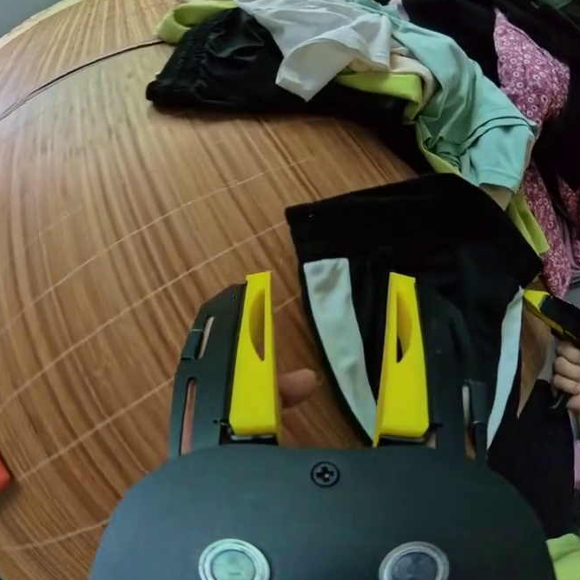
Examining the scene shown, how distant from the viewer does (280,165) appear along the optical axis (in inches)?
9.02

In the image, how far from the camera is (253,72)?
8.38 inches

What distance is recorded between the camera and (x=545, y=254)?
254 mm

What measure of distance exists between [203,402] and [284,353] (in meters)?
0.123

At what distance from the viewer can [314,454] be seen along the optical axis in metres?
0.051

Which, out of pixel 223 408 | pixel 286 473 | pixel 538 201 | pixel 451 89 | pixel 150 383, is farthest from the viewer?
pixel 538 201

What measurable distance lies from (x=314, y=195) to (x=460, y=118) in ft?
0.816

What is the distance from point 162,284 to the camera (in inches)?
7.20

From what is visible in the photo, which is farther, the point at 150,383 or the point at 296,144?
the point at 296,144

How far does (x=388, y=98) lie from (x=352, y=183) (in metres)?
0.129

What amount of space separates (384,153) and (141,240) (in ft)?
0.939

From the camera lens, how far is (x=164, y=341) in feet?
0.573

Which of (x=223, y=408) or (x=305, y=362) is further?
(x=305, y=362)

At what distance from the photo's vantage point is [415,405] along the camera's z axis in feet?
0.206

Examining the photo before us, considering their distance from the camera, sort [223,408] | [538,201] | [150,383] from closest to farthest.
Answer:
[223,408] → [150,383] → [538,201]

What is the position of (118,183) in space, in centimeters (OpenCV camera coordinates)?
(-16.2, -9.4, 18.9)

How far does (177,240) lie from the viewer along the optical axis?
192 millimetres

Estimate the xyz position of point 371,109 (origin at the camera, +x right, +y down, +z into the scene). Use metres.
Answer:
(0.097, -0.229, 0.252)

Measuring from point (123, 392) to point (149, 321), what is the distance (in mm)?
59

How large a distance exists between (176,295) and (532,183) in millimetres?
551

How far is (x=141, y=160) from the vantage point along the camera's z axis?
0.198 meters

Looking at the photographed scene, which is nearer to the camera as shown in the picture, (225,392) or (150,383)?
(225,392)

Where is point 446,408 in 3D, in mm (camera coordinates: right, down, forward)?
(46, 36, 60)
